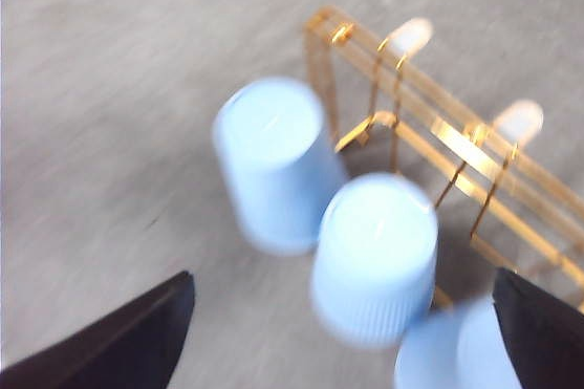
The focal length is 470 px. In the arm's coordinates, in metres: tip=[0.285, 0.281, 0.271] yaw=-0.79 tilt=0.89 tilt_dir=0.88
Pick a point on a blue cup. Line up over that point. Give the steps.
Blue cup: at (283, 170)
Going straight down, the gripper lands at: (378, 383)
Gap right in the picture ≈ -0.041 m
Gap up in the picture ≈ 0.086 m
Picture right, in the arm's axes = (cos(yaw), sin(yaw)) = (cos(-0.79), sin(-0.79)) = (0.704, -0.710)
Picture up, in the arm's axes = (-sin(yaw), cos(yaw)) = (0.710, 0.704)
Move = gap right · picture right + gap up · picture up = -0.041 · (0.704, -0.710) + 0.086 · (0.710, 0.704) = (0.032, 0.090) m
Goal = tip + move = (0.285, 0.281) + (0.032, 0.090) = (0.317, 0.371) m
Length of the move = √(0.032² + 0.090²) = 0.096 m
Already lined up (within 0.02 m)? 0.096 ≥ 0.02, so no
